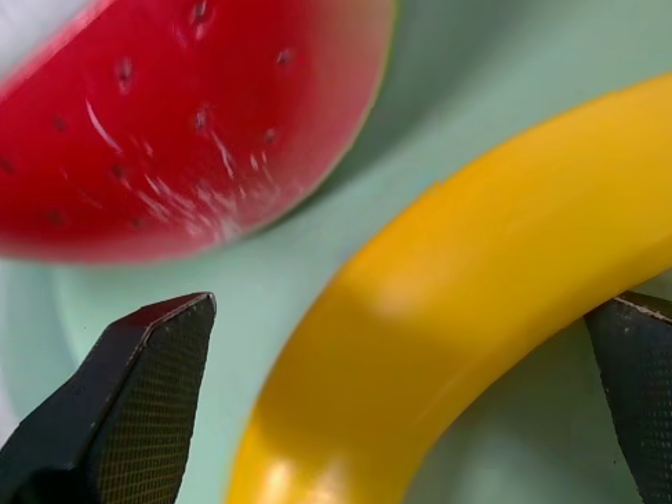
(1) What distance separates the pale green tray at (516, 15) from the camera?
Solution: Around 12.7 cm.
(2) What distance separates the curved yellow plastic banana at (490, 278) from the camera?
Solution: Around 8.8 cm.
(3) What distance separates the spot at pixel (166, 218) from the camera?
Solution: Around 11.9 cm.
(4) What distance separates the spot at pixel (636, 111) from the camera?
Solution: Around 8.8 cm.
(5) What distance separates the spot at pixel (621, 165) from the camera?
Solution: Around 8.6 cm.
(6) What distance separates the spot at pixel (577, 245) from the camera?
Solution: Around 8.6 cm.
